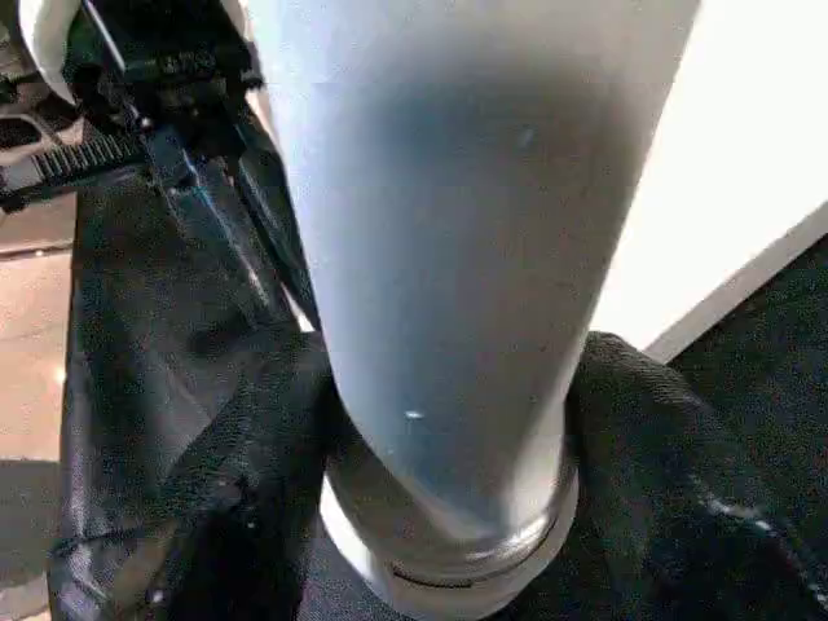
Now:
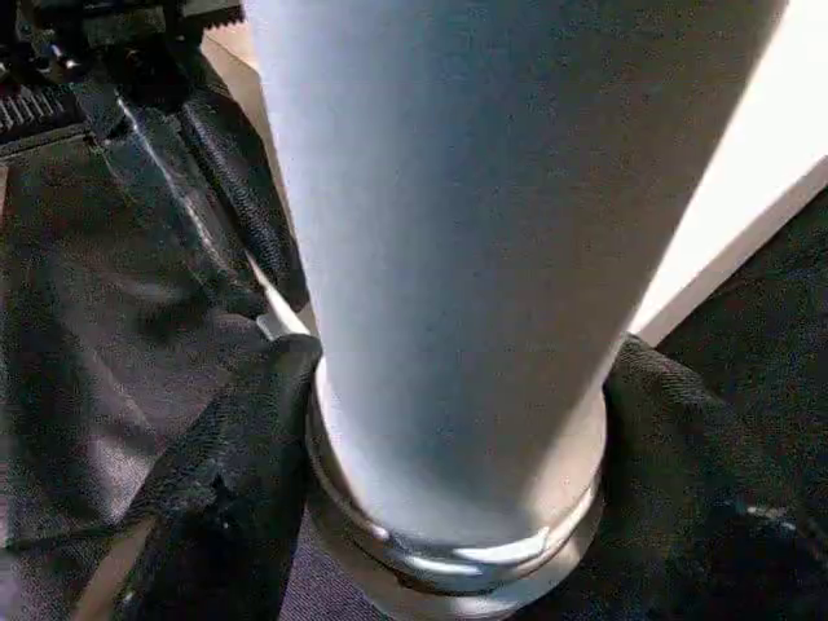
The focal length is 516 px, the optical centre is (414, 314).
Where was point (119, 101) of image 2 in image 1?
[185, 157]
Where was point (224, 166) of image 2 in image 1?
[270, 215]
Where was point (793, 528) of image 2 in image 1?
on the gripper
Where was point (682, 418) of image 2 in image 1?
on the gripper
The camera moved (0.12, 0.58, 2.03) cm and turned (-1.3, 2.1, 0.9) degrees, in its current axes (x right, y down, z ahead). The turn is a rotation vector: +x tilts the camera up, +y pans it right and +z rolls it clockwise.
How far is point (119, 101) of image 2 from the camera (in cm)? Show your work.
Same point in image 1: (185, 157)
Lens distortion: small
Without the rotation = (185, 157) rotated by (1.3, -2.1, -0.9) degrees = (158, 145)
Disparity in y = 145 - 101 = 44 px
Pixels from centre = 145 - 314 = -169 px
Depth = (focal length · move down - pixels from centre · move ahead) / disparity = (516 · 0.58 - (-169) · 2.03) / 44 = (299.28 - (-343.07)) / 44 = 642.35 / 44 = 14.6 cm
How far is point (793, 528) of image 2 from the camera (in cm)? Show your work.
Same point in image 1: it moves with the camera, so can't triangulate
Depth ≈ 5.5 cm
